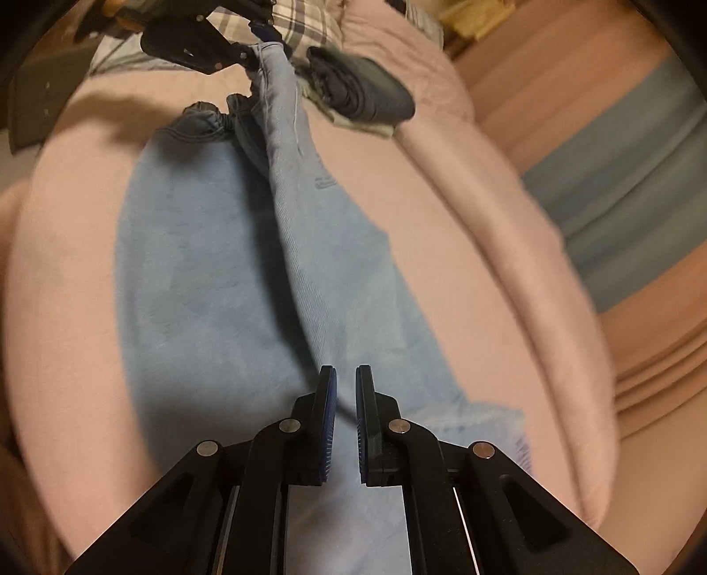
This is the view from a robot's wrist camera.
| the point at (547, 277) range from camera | 45 cm |
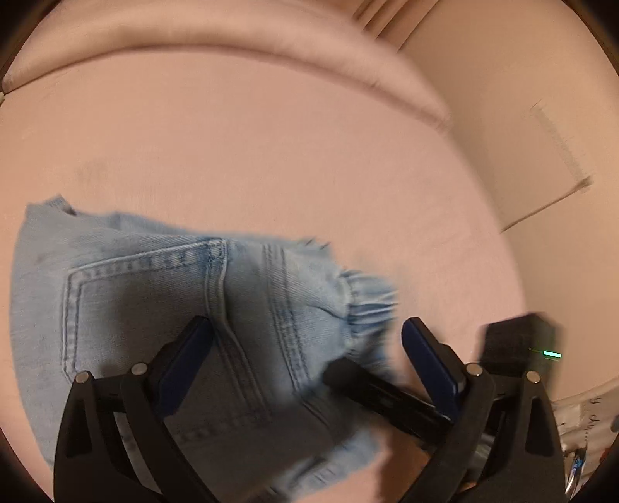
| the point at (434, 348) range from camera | 8 cm |
